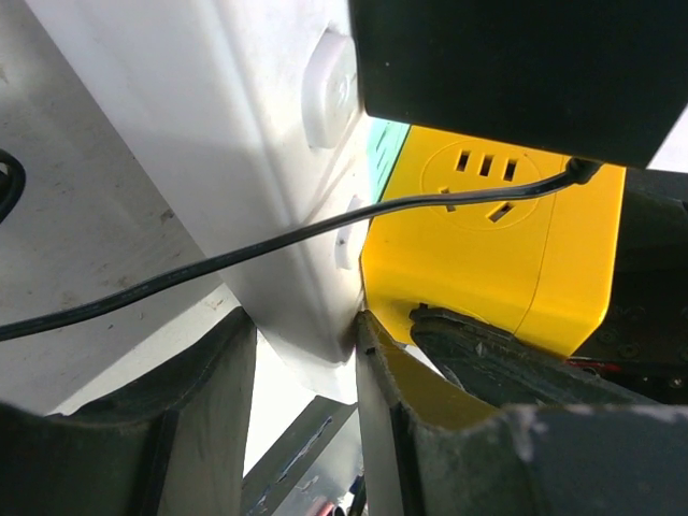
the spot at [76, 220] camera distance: 9.7 centimetres
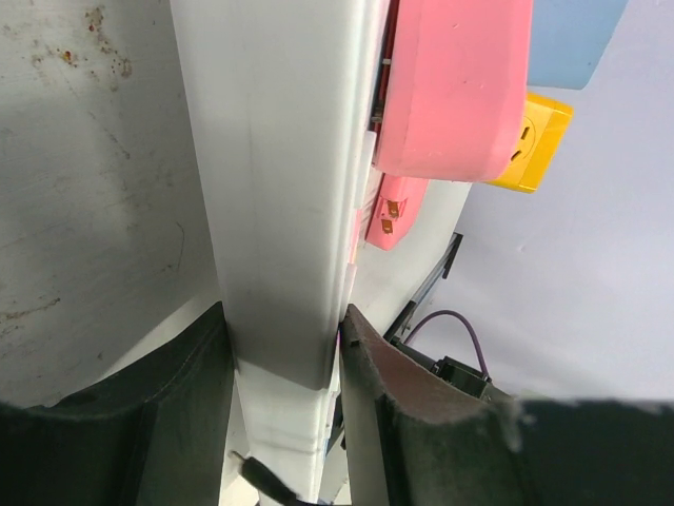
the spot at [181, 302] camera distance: 14.7 centimetres
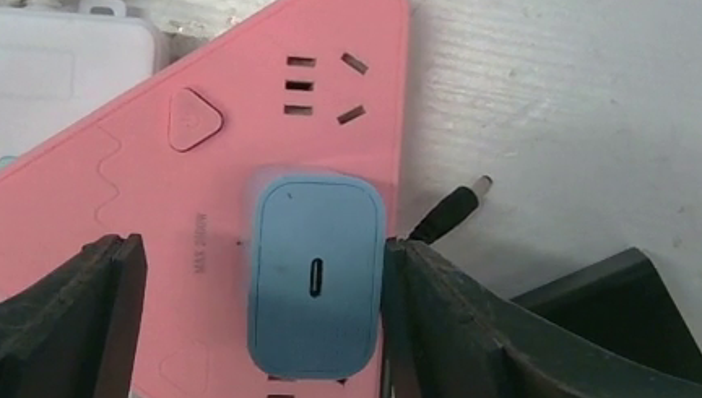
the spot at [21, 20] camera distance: 19.1 centimetres
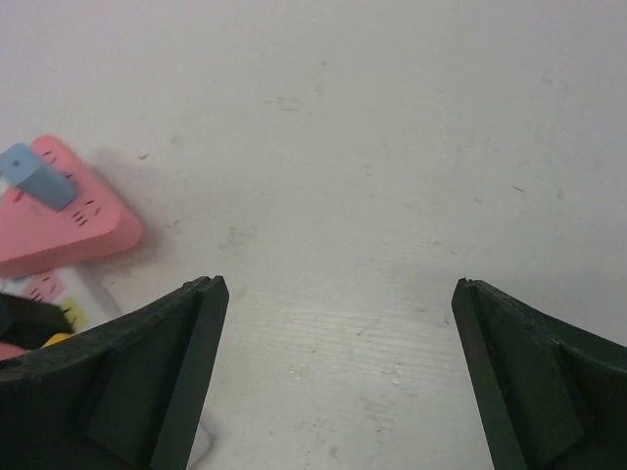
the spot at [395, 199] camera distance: 35.1 centimetres
